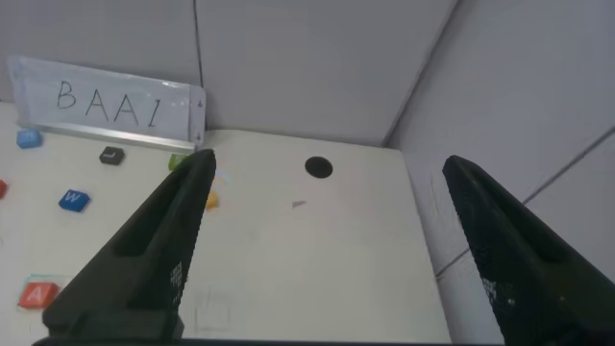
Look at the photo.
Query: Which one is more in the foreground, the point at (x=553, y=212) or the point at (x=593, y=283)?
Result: point at (x=593, y=283)
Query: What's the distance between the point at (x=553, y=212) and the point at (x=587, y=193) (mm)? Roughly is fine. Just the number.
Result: 43
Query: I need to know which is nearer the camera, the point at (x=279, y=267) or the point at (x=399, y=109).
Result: point at (x=279, y=267)
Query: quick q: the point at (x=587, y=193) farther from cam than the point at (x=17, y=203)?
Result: no
